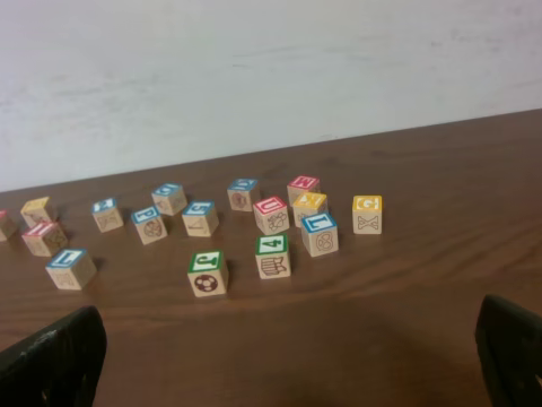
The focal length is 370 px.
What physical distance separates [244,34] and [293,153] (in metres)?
0.192

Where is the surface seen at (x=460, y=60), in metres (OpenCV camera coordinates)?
(0.303, -0.229, 0.572)

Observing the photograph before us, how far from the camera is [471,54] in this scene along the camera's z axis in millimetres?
570

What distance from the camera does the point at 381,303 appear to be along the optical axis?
0.309 metres

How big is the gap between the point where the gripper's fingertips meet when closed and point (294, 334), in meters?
0.215

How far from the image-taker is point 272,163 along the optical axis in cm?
57.8

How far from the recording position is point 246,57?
1.806ft

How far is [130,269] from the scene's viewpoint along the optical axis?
0.402 m

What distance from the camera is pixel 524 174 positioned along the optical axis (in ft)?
1.464

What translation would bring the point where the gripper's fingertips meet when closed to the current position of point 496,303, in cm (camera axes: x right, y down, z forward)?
(5.1, -1.1, -1.0)

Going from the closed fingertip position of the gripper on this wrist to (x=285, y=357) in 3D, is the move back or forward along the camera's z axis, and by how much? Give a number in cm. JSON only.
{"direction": "forward", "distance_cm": 18.4}

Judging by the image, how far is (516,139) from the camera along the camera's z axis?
53.0 centimetres

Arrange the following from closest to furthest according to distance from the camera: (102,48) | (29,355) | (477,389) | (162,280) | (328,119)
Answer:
(29,355)
(477,389)
(162,280)
(102,48)
(328,119)

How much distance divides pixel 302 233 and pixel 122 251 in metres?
0.213

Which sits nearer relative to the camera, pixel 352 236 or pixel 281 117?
pixel 352 236

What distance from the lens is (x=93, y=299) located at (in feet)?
1.215

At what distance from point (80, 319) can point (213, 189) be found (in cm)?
44.8

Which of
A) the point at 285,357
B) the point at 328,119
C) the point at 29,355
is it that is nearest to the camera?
the point at 29,355

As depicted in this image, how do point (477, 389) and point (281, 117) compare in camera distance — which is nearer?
point (477, 389)

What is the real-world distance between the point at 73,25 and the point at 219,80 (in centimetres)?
21.2

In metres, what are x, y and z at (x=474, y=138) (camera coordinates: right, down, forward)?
(0.316, -0.100, 0.553)

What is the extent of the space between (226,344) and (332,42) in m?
0.455

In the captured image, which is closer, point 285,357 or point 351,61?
point 285,357

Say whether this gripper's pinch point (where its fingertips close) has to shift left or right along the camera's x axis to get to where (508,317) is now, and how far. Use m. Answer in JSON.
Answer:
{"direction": "right", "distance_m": 0.050}

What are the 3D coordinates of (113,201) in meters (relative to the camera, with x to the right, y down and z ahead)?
(-0.202, -0.002, 0.476)

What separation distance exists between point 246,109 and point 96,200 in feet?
0.880

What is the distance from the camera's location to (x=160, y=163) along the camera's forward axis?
0.625m
